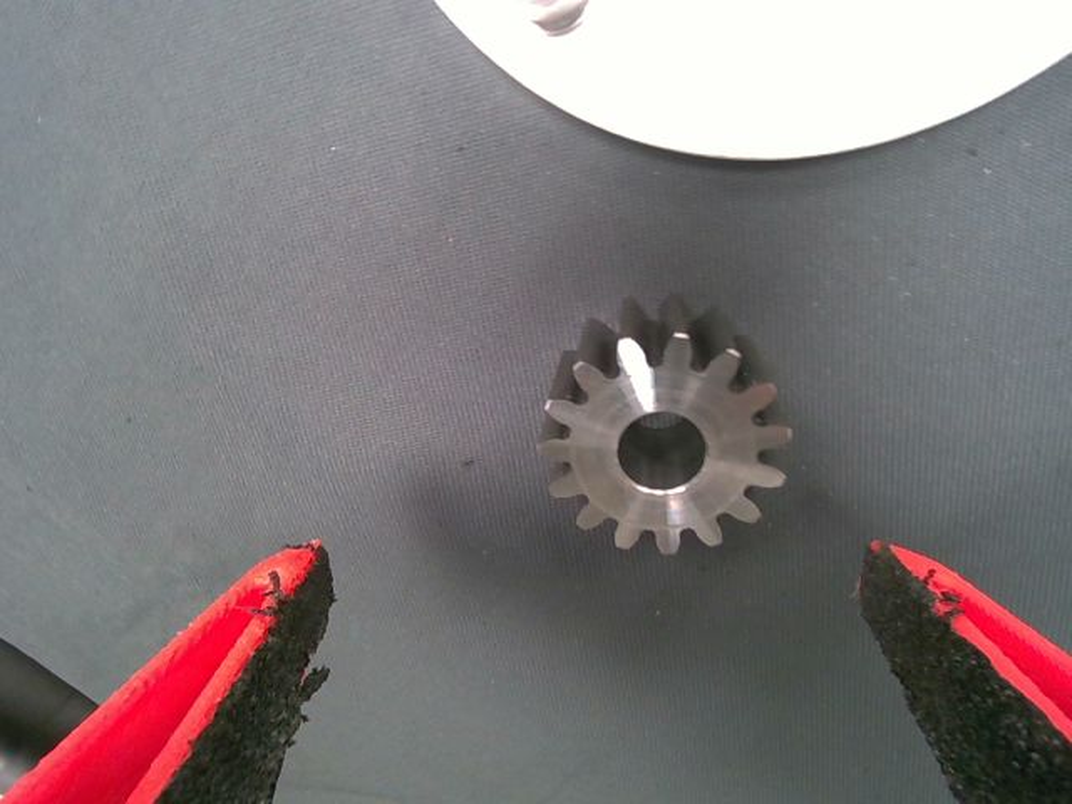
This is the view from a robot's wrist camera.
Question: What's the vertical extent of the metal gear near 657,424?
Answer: 0.7 in

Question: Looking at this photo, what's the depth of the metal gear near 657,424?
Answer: 5.0 in

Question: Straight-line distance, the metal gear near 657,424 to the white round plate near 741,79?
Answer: 2.4 in

